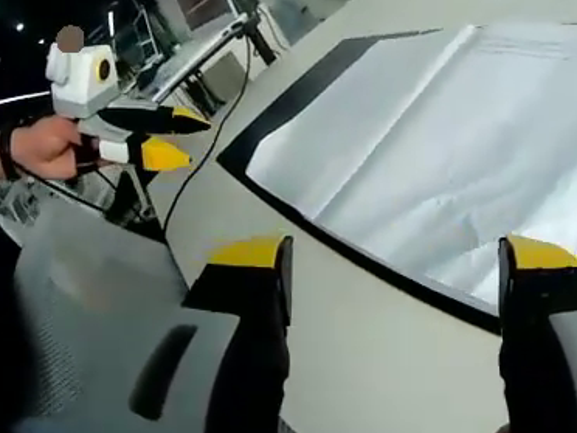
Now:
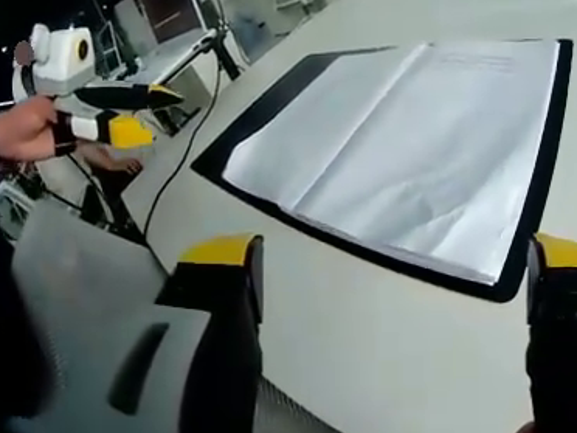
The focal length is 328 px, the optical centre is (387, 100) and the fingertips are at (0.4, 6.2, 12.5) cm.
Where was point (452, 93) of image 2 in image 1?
[503, 82]
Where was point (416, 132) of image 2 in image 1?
[462, 128]
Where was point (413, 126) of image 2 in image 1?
[459, 120]
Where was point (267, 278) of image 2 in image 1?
[294, 282]
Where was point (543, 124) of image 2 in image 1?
out of view
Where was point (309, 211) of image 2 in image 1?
[333, 222]
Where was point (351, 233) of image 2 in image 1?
[378, 252]
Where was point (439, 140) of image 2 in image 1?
[490, 138]
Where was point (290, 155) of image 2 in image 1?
[319, 153]
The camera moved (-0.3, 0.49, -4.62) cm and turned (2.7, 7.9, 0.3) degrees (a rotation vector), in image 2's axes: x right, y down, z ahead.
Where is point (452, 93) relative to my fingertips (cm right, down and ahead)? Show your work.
In image 1: (503, 82)
Lens distortion: small
Corrected for the turn = (503, 82) rotated by (-2.7, -7.9, -0.3) degrees = (454, 97)
Parallax in y = 97 - 93 = 4 px, too small to triangulate
Estimated depth ≈ 34.4 cm
Right of the camera = (x - centre x) · depth / focal length = (452 - 387) · 34.4 / 328 = 6.8 cm
Down from the camera = (y - centre y) · depth / focal length = (93 - 100) · 34.4 / 328 = -0.7 cm
From the fingertips = (right, down, depth) - fingertips = (6.8, -0.7, 34.4) - (0.4, 6.2, 12.5) = (6.4, -6.9, 21.9) cm
Between the fingers? no
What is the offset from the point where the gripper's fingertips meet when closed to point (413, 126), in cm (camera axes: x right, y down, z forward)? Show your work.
In image 1: (459, 120)
Lens distortion: small
Corrected for the turn = (459, 120) rotated by (-2.7, -7.9, -0.3) degrees = (413, 135)
Parallax in y = 135 - 126 = 9 px, too small to triangulate
Estimated depth ≈ 32.2 cm
Right of the camera = (x - centre x) · depth / focal length = (413 - 387) · 32.2 / 328 = 2.6 cm
Down from the camera = (y - centre y) · depth / focal length = (126 - 100) · 32.2 / 328 = 2.6 cm
From the fingertips = (right, down, depth) - fingertips = (2.6, 2.6, 32.2) - (0.4, 6.2, 12.5) = (2.2, -3.6, 19.7) cm
Between the fingers? no
